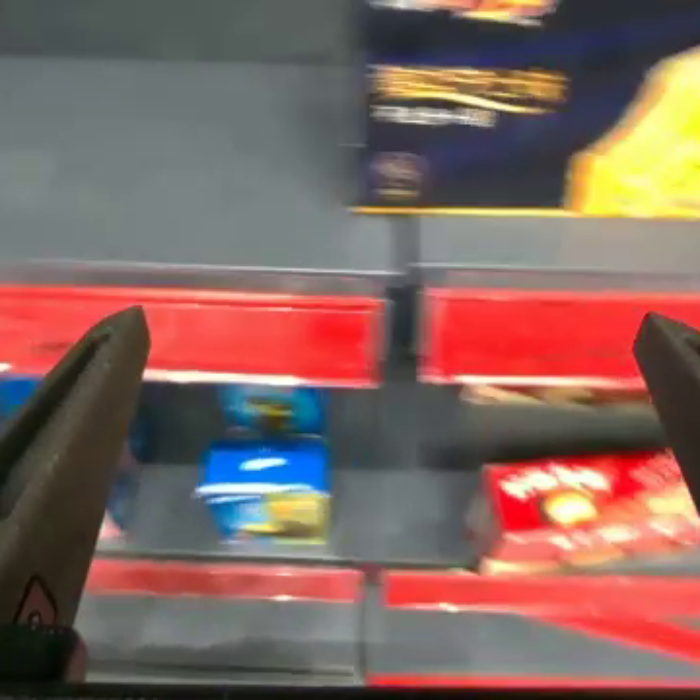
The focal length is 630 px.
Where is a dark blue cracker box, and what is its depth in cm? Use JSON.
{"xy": [261, 489], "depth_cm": 47.2}
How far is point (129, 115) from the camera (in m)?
0.28
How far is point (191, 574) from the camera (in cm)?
55.5
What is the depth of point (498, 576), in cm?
54.9
